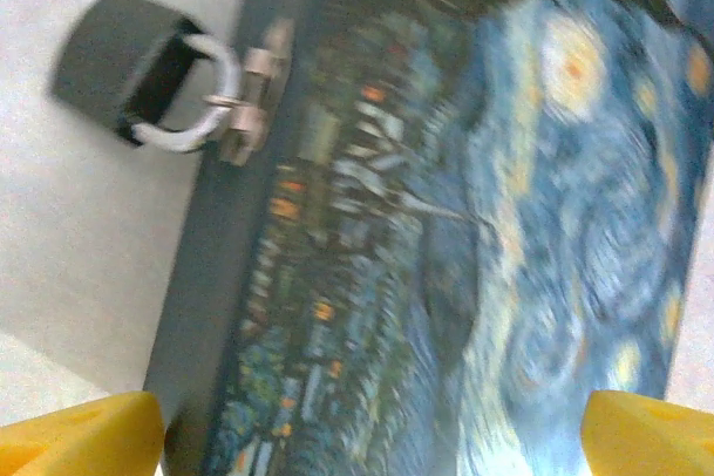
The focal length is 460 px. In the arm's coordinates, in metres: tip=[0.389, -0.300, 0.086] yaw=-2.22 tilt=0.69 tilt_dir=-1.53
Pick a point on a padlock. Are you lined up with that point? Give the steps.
Padlock: at (123, 65)
Going straight down, the gripper lands at: (264, 347)
Offset right in the picture ≈ -0.041 m
Offset up in the picture ≈ 0.073 m
Picture right, in the arm's axes = (cos(yaw), sin(yaw)) = (cos(-2.22), sin(-2.22)) = (-0.605, -0.797)
Picture up, in the arm's axes = (-sin(yaw), cos(yaw)) = (0.797, -0.605)
Move = offset right × picture right + offset up × picture up = -0.041 × (-0.605, -0.797) + 0.073 × (0.797, -0.605) = (0.083, -0.011) m
Goal = tip + move = (0.389, -0.300) + (0.083, -0.011) = (0.472, -0.311) m
Distance to move = √(0.083² + (-0.011)²) = 0.084 m
Lined up (within 0.02 m)? 0.084 ≥ 0.02, so no
